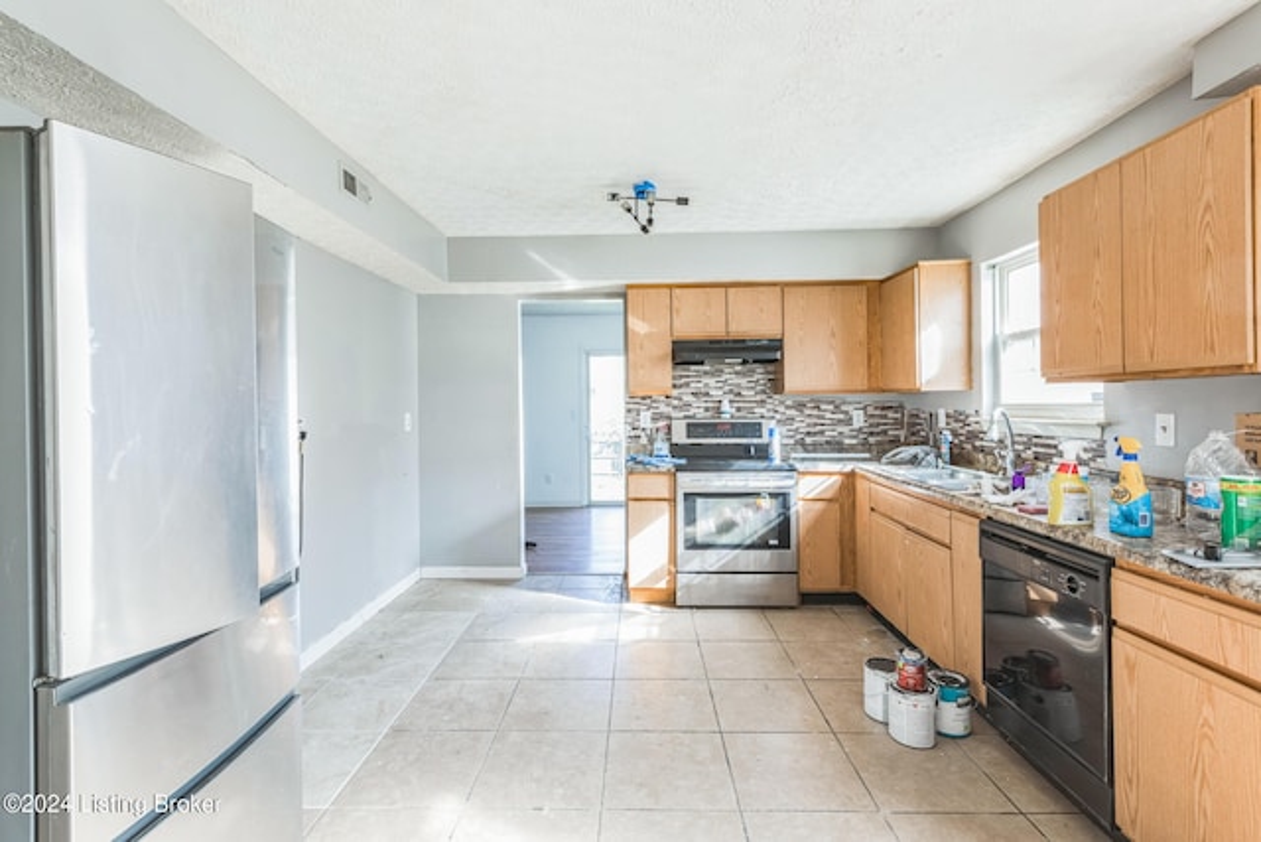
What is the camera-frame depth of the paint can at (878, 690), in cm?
247.7
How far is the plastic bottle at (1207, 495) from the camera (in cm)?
183.5
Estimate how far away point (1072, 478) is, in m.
1.917
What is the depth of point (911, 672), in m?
2.314
